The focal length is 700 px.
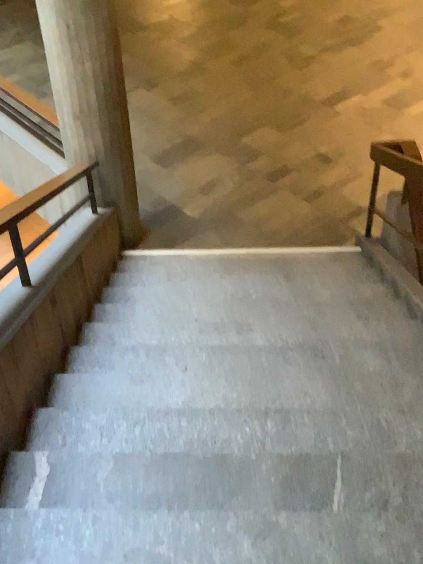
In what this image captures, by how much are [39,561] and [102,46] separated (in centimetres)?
351

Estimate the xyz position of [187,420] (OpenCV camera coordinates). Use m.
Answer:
(-0.10, 0.56, 2.90)

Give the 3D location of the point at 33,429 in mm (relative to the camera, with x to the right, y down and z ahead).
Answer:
(-719, 596, 2831)

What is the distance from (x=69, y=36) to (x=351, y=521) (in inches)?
142

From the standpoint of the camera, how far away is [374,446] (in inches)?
106

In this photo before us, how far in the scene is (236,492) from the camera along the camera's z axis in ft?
7.96

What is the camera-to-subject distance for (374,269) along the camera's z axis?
195 inches

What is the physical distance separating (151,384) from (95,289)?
1.45 meters

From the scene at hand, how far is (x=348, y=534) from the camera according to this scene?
87.3 inches

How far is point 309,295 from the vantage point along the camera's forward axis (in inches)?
175

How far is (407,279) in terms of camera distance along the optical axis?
4.60 meters

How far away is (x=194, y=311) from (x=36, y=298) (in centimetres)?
129

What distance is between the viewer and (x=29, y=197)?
3259 millimetres

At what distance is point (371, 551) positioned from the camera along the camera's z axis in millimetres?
2155

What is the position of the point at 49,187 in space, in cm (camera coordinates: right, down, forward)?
(-82, -48, 346)

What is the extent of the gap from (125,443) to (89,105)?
2.84 m

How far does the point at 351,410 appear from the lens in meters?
2.98
